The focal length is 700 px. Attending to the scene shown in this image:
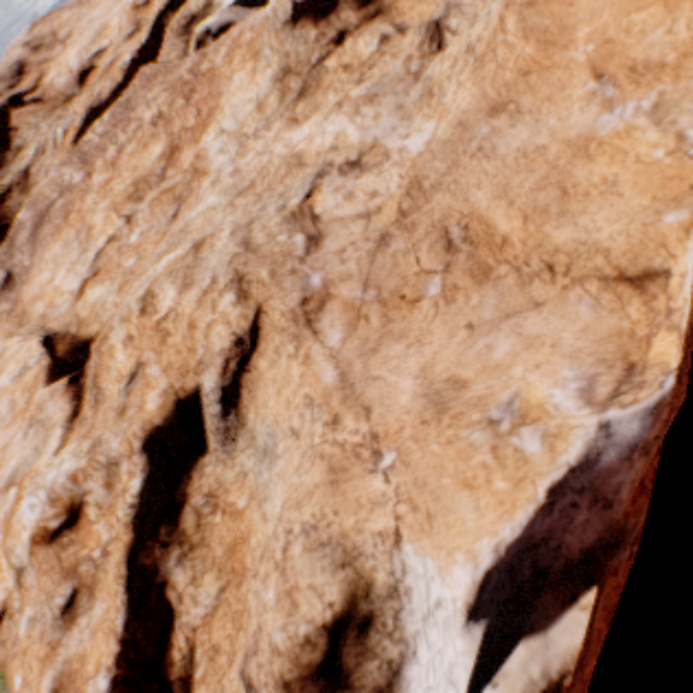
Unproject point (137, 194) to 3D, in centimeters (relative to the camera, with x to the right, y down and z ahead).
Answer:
(-951, -707, 3471)

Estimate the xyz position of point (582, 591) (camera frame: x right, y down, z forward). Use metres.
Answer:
(4.23, 4.36, 11.89)

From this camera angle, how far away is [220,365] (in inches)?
800

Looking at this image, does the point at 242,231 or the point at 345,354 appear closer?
the point at 345,354

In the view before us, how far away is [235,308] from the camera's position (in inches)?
819

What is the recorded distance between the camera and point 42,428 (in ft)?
83.1

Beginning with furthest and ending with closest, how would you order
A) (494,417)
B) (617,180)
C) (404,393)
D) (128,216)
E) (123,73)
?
(123,73), (128,216), (617,180), (404,393), (494,417)

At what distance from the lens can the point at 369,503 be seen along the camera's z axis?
1394cm

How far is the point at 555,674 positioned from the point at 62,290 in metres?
28.7

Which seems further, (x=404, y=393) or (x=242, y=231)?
(x=242, y=231)

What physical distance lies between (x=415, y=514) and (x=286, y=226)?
38.0ft

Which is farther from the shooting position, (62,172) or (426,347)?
(62,172)

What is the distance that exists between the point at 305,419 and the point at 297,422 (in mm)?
306

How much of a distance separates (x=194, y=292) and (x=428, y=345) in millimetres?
8524

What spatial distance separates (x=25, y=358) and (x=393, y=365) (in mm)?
17648

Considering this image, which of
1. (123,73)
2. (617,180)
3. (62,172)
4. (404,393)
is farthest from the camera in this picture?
(123,73)

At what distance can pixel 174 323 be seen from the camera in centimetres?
2192

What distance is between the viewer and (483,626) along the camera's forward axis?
1134cm

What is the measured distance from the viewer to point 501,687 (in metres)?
10.7

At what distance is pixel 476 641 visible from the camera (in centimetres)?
1120

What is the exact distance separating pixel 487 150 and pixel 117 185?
21821 millimetres

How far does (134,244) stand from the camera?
32.4 metres

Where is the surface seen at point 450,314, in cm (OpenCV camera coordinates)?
(275, -79, 1772)
